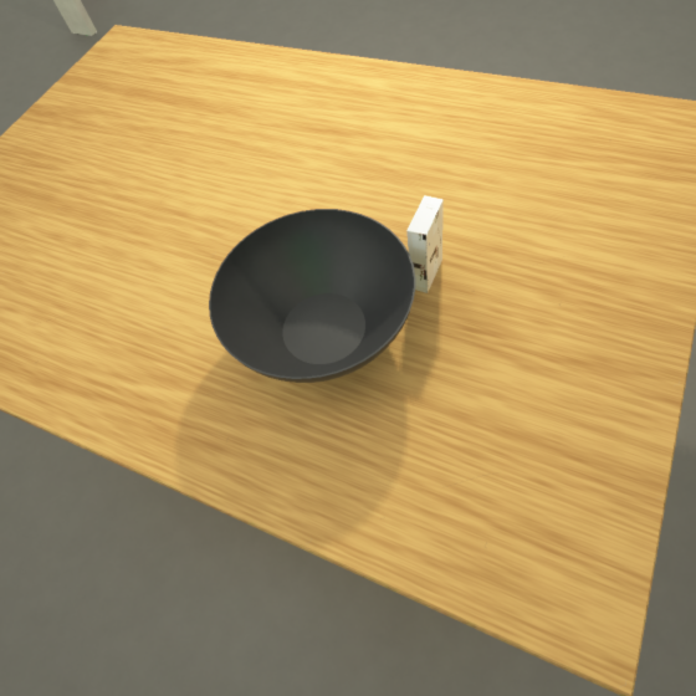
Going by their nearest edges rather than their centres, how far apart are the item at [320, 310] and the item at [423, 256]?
~0.8 centimetres
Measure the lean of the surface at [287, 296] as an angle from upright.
~47°
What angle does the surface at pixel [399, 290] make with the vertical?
~34°
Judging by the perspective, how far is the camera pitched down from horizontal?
~59°
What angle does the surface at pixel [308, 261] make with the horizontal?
~48°
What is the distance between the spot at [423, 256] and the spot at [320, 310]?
~16.3 centimetres
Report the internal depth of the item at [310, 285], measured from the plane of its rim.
~9.5 centimetres
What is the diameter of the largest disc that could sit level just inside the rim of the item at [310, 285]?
~25.0 centimetres
